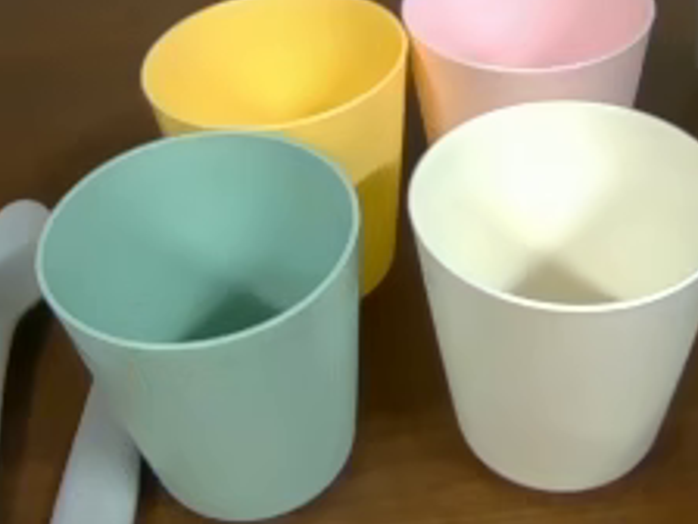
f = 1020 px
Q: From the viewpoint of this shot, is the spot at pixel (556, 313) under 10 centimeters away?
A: no
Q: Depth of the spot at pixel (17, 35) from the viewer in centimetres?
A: Close to 49.9 centimeters.
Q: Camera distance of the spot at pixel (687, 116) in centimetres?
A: The depth is 39.3 centimeters.
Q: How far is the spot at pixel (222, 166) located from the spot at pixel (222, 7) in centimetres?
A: ~7.2 centimeters
